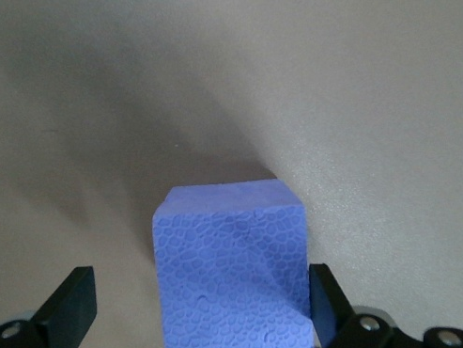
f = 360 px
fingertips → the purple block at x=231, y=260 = 0.03 meters
